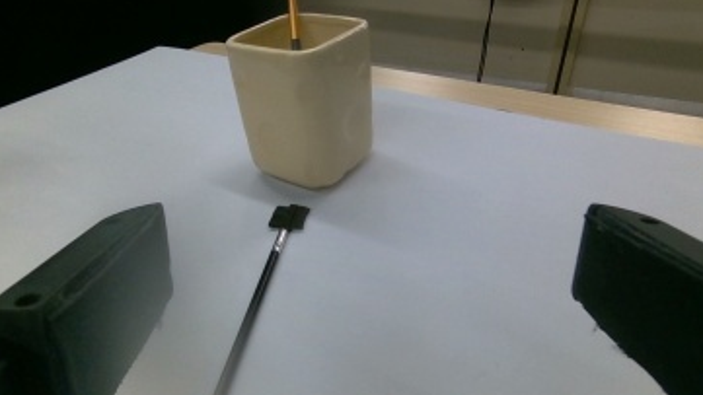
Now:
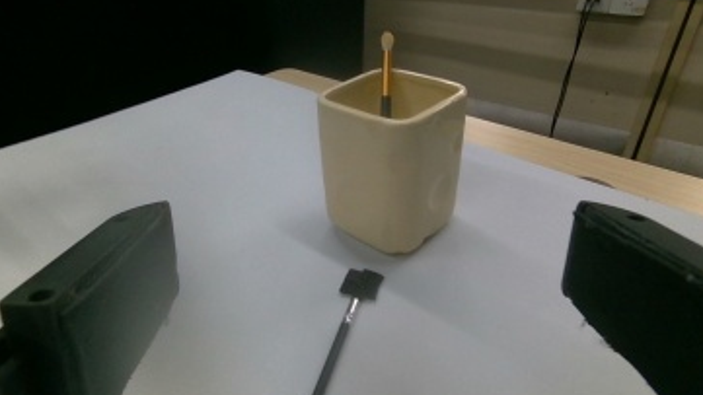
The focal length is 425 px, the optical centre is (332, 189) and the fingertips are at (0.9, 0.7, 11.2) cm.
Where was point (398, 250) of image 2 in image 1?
[321, 183]
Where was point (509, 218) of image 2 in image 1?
[427, 147]
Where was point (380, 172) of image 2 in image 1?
[292, 105]
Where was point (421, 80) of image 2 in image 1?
[326, 20]
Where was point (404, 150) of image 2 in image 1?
[310, 80]
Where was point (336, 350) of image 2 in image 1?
[267, 275]
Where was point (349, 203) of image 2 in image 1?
[270, 144]
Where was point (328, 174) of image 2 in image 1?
[246, 118]
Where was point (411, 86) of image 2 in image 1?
[318, 27]
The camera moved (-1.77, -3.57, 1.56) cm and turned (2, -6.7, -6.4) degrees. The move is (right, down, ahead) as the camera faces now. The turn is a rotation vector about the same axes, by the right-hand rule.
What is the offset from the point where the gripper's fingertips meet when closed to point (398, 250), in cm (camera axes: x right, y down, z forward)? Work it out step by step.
In image 1: (321, 183)
Lens distortion: small
Without the rotation = (321, 183) rotated by (-2, 6.7, 6.4) degrees = (371, 199)
Parallax in y = 199 − 250 = -51 px
Pixels from centre = 199 − 189 = 10 px
Depth = (focal length × move down − pixels from centre × move ahead) / parallax = (425 × (-3.57) − 10 × 1.56) / (-51) = (-1517.25 − 15.6) / (-51) = -1532.85 / (-51) = 30.1 cm
Right of the camera = (x − centre x) × depth / focal length = (398 − 332) × 30.1 / 425 = 4.7 cm
Down from the camera = (y − centre y) × depth / focal length = (250 − 189) × 30.1 / 425 = 4.3 cm
From the fingertips = (right, down, depth) − fingertips = (4.7, 4.3, 30.1) − (0.9, 0.7, 11.2) = (3.8, 3.6, 18.9) cm
Between the fingers? no
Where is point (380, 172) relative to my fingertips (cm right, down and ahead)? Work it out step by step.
In image 1: (292, 105)
Lens distortion: small
Without the rotation = (292, 105) rotated by (-2, 6.7, 6.4) degrees = (351, 119)
Parallax in y = 119 − 172 = -53 px
Pixels from centre = 119 − 189 = -70 px
Depth = (focal length × move down − pixels from centre × move ahead) / parallax = (425 × (-3.57) − (-70) × 1.56) / (-53) = (-1517.25 − (-109.2)) / (-53) = -1408.05 / (-53) = 26.6 cm
Right of the camera = (x − centre x) × depth / focal length = (380 − 332) × 26.6 / 425 = 3.0 cm
Down from the camera = (y − centre y) × depth / focal length = (172 − 189) × 26.6 / 425 = -1.1 cm
From the fingertips = (right, down, depth) − fingertips = (3.0, -1.1, 26.6) − (0.9, 0.7, 11.2) = (2.1, -1.8, 15.4) cm
Between the fingers? no
